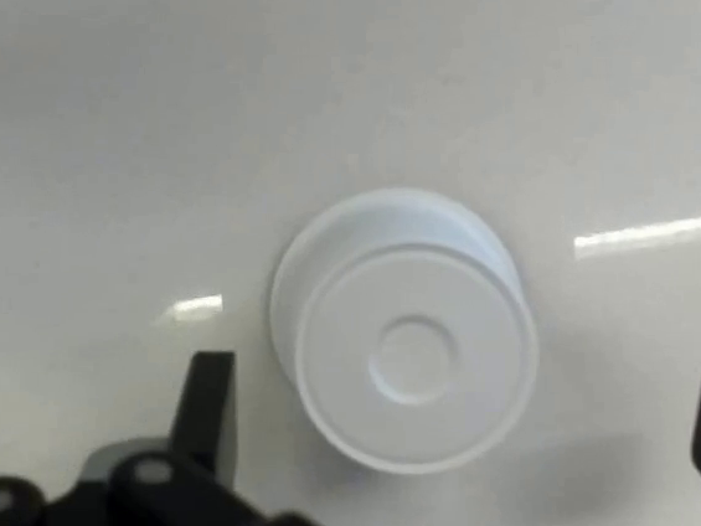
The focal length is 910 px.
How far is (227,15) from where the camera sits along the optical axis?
0.603ft

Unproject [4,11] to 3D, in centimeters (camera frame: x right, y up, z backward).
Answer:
(-7.0, 5.0, -18.0)

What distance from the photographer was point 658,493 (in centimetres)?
19.9

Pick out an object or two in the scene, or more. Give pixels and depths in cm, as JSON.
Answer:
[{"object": "shaker", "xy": [415, 364], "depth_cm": 14.9}]

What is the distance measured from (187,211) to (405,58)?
54mm

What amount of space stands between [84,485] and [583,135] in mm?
124

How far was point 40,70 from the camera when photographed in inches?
7.14

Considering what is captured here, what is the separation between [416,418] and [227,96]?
0.257ft

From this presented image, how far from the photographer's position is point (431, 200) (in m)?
0.187

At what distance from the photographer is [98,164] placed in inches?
7.24

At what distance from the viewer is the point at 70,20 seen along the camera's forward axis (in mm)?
181

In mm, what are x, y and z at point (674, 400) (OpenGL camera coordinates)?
(68, -29, -198)

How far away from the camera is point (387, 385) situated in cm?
14.8

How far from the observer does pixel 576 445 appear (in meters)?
0.197

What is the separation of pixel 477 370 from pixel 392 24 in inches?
3.02
